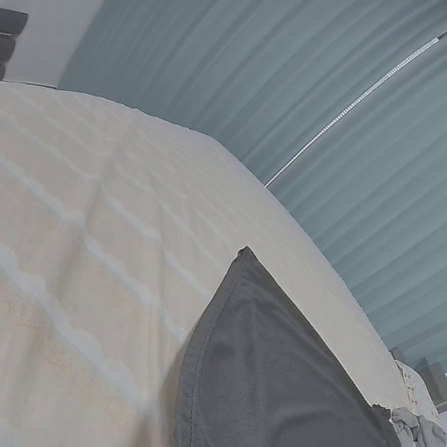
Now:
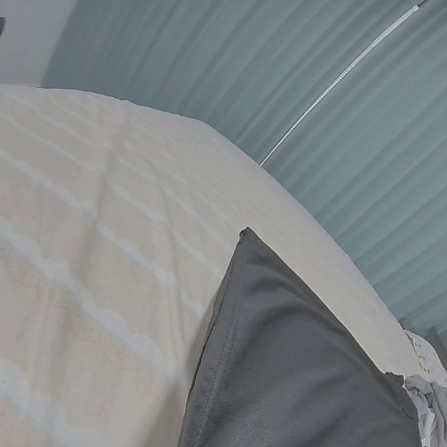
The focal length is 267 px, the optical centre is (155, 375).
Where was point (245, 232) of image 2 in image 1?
[242, 251]
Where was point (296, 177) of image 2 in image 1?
[299, 201]
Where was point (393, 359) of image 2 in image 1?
[382, 390]
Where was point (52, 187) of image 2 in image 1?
[42, 193]
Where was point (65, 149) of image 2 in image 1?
[64, 154]
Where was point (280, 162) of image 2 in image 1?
[286, 184]
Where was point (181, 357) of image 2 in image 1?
[156, 387]
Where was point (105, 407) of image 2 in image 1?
[67, 438]
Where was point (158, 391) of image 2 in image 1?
[127, 423]
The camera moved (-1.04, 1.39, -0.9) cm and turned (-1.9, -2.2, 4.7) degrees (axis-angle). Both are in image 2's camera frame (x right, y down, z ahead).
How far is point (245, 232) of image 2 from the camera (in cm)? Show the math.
In image 1: (242, 251)
Lens distortion: too large to triangulate
Estimated depth ≈ 35.5 cm
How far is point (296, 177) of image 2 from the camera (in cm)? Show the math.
In image 1: (299, 201)
Lens distortion: too large to triangulate
Estimated depth ≈ 116.8 cm
